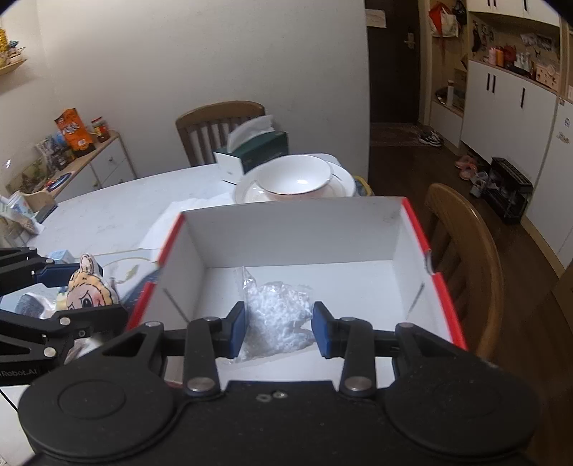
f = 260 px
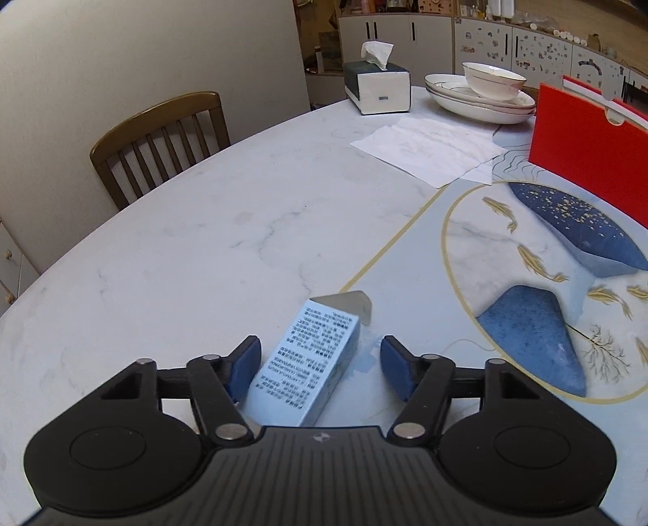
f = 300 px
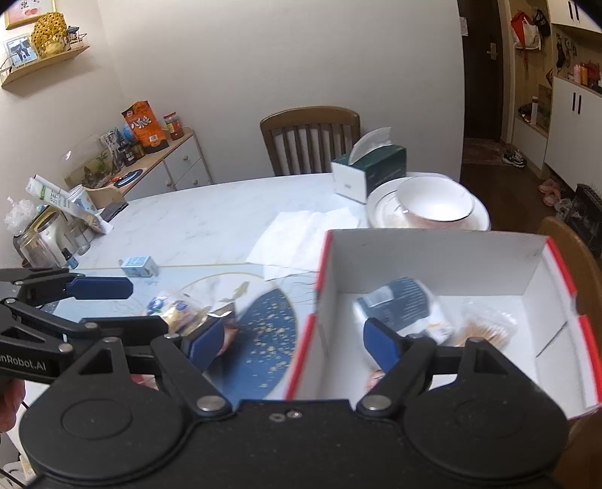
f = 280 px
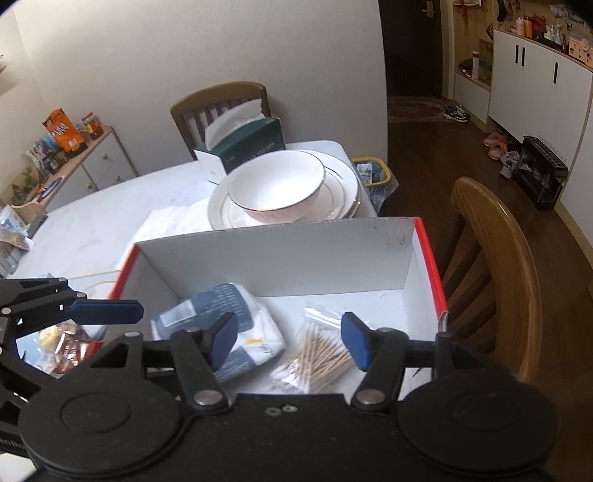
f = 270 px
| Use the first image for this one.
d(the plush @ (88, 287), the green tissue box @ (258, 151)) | 444 mm |
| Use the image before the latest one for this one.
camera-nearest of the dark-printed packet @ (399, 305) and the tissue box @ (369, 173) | the dark-printed packet |
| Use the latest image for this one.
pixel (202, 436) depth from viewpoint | 43 mm |
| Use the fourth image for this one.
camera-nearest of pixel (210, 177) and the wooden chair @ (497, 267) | the wooden chair @ (497, 267) |
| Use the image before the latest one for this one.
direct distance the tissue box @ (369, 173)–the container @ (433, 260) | 238 mm |
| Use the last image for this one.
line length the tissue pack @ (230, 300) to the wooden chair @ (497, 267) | 336 mm |
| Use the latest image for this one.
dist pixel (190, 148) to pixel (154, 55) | 485 mm |
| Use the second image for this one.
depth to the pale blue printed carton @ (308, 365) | 132 mm |
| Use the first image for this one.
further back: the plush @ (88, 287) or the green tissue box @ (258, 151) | the green tissue box |
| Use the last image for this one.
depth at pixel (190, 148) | 1162 mm |
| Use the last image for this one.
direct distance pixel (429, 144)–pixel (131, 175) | 1994 mm |
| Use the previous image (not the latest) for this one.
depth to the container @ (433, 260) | 299 mm |
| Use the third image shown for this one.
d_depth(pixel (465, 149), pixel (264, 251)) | 1708 mm |
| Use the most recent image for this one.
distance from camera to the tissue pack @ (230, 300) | 258 mm |
